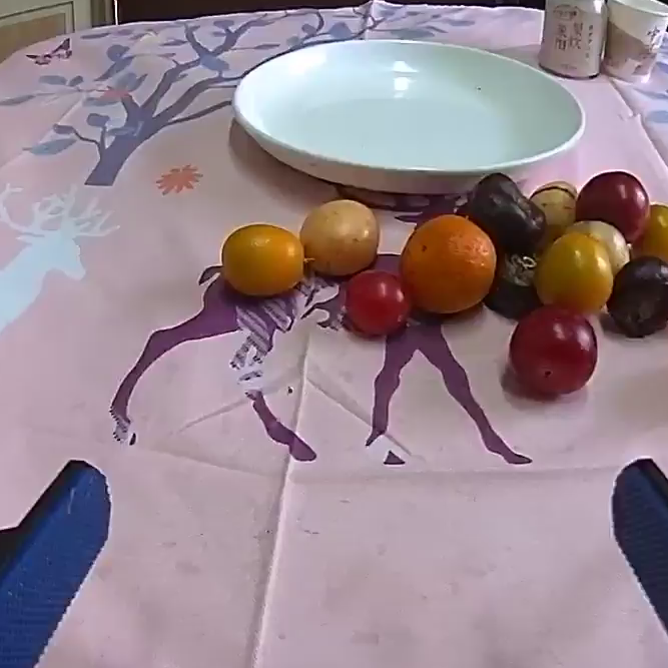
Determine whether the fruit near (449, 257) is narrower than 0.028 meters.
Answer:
nope
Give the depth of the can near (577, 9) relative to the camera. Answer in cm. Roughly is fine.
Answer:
It's roughly 53 centimeters from the lens.
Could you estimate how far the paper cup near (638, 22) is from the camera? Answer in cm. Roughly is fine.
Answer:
Depth: 52 centimeters.
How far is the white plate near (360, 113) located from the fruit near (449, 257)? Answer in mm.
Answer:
roughly 232 millimeters
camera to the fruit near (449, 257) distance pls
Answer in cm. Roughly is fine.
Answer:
Close to 28 centimeters.
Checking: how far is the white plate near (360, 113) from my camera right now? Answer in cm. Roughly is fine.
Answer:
47 centimeters.
